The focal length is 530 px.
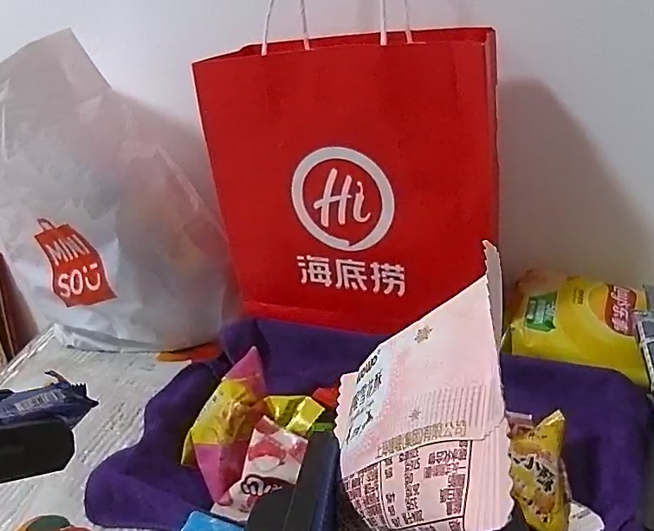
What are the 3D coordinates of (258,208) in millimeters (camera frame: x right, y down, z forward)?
(-56, -47, 437)

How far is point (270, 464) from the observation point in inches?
12.23

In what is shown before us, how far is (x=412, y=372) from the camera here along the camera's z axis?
0.309ft

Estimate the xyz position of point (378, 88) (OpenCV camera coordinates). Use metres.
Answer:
(0.032, -0.120, 0.347)

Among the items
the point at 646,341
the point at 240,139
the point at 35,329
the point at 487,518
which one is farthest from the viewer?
the point at 35,329

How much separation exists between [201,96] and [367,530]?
1.243ft

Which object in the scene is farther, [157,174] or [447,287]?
[157,174]

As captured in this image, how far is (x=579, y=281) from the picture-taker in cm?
44.4

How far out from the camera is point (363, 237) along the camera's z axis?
0.411 metres

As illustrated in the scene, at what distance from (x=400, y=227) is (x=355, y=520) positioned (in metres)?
0.314

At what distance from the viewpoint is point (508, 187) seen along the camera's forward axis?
1.543ft

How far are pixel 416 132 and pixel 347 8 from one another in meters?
0.180

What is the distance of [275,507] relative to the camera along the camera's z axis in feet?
0.292

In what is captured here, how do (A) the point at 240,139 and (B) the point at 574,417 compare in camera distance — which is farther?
(A) the point at 240,139

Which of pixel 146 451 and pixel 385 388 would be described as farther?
pixel 146 451

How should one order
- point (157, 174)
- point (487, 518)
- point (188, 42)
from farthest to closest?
point (188, 42) → point (157, 174) → point (487, 518)

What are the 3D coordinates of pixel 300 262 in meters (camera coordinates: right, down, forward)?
(-0.022, -0.003, 0.448)

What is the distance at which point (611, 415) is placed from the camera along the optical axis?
330 millimetres

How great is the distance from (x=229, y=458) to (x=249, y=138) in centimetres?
23.6

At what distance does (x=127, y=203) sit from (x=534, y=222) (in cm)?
36.8

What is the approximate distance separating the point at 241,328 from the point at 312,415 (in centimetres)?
15.3

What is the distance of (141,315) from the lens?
486mm

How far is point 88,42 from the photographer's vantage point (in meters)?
0.557
